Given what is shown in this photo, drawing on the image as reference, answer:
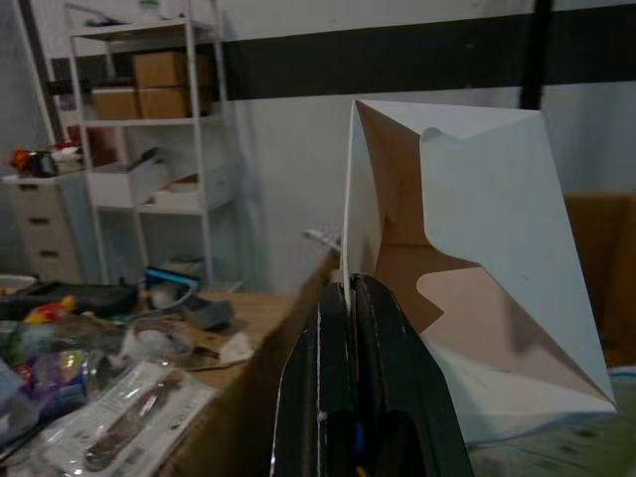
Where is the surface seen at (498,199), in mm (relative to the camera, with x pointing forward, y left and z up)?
(125, -56, 10)

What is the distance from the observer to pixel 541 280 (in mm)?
116

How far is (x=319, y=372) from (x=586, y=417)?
0.07 m

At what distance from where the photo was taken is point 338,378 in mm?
70

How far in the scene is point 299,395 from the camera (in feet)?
0.23

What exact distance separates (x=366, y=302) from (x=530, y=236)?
2.61 inches

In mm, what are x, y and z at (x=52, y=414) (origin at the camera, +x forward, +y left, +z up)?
(435, 288, -196)

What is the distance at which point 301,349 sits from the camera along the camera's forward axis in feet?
0.26

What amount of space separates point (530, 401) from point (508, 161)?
0.246 ft

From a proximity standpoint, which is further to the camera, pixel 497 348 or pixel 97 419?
pixel 97 419

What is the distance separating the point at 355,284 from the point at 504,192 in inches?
2.50

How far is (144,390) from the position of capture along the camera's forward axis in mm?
478

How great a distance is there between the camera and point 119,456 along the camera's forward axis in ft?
1.26

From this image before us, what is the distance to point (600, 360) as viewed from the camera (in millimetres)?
106

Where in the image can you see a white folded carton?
(478, 269)

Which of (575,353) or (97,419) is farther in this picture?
(97,419)

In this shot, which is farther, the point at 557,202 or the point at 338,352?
the point at 557,202

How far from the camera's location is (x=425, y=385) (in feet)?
0.23
